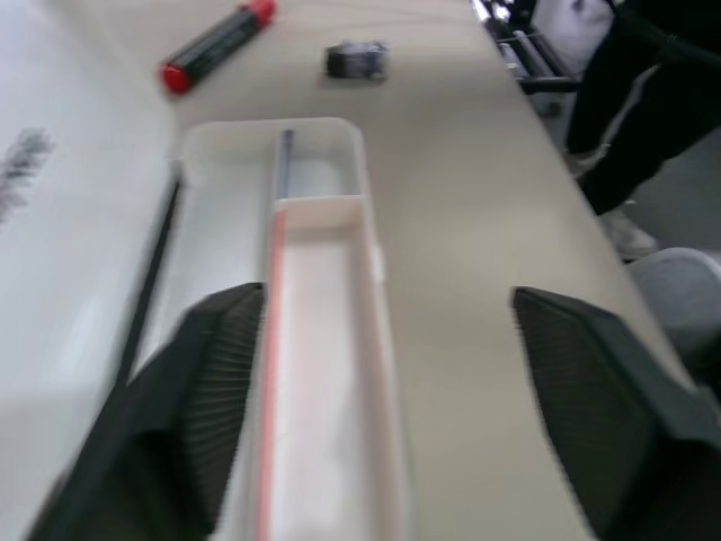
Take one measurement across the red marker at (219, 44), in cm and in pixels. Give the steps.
Real span ≈ 2.0 cm
Opposite edges: (209, 30), (229, 56)
Span in pixels = √((229 − 209)² + (56 − 30)²) = 33 px
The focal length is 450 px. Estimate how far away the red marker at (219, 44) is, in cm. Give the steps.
Distance from the camera = focal length × real span ÷ span in pixels = 450 × 2.0 ÷ 33 = 27.3 cm
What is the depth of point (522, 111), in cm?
25.9
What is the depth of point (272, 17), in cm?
32.6
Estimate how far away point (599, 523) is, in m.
0.067
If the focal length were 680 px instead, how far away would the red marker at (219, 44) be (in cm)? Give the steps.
Distance from the camera = focal length × real span ÷ span in pixels = 680 × 2.0 ÷ 33 = 41.2 cm
